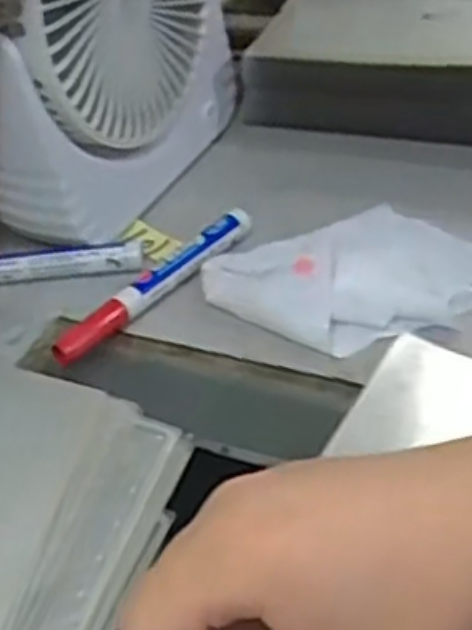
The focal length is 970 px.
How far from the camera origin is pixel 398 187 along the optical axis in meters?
0.593

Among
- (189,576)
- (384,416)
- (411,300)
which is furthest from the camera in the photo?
(411,300)

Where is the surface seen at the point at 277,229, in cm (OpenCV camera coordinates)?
(2.4, -5.1, 59.5)

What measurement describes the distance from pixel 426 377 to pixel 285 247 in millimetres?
129

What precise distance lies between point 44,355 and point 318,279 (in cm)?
14.6

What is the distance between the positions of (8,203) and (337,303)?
196 millimetres

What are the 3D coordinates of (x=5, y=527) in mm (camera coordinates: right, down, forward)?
(-91, 84, 374)

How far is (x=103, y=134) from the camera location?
0.543 meters

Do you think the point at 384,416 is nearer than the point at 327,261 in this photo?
Yes

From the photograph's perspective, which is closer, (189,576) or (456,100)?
(189,576)

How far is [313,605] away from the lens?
0.895 ft

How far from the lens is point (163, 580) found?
28.4cm

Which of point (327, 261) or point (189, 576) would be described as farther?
point (327, 261)

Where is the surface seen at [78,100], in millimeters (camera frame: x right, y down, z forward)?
(-84, -114, 513)

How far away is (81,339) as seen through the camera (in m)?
0.492

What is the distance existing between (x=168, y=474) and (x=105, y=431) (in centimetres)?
3.6

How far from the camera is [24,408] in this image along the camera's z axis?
42.8 centimetres

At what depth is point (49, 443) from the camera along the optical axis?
16.34 inches

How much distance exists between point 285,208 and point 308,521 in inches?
13.44

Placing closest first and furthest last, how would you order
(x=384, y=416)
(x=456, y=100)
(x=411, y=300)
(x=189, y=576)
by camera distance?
(x=189, y=576), (x=384, y=416), (x=411, y=300), (x=456, y=100)

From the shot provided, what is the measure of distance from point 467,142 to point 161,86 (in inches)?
7.57

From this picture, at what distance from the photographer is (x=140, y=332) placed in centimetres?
50.7

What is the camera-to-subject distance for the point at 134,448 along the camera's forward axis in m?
0.423
